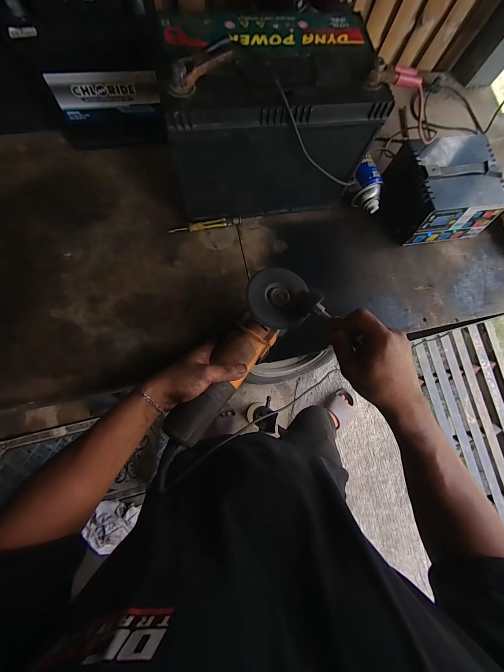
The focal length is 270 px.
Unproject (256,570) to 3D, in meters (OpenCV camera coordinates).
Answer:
(0.004, 0.190, 0.220)

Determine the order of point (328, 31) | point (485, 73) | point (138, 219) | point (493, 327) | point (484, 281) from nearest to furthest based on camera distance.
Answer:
point (328, 31)
point (138, 219)
point (484, 281)
point (485, 73)
point (493, 327)

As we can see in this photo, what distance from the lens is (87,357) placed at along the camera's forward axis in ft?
1.412

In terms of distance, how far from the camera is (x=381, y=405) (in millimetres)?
320

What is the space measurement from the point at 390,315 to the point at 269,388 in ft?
3.226

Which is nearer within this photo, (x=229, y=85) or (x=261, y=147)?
(x=229, y=85)

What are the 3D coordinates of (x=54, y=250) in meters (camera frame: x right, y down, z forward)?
(-0.340, -0.148, 0.468)

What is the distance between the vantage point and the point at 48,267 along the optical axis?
45.8cm

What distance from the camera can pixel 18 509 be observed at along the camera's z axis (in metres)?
0.281

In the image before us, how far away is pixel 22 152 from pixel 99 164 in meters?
0.144

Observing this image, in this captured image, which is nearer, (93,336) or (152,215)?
(93,336)

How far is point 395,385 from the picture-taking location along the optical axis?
12.06 inches

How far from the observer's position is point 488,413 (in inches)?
52.13

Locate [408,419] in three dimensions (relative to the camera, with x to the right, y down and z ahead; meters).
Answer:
(0.178, 0.095, 0.307)

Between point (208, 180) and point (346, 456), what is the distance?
51.92 inches

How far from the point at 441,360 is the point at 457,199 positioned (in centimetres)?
113.4

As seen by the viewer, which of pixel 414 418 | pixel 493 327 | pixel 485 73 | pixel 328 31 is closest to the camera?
pixel 414 418

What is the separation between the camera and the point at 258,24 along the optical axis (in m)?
0.360

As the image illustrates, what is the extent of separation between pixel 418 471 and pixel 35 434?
1.582m

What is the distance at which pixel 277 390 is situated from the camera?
4.695 ft

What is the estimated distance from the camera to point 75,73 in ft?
1.374

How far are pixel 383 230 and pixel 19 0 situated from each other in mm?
655
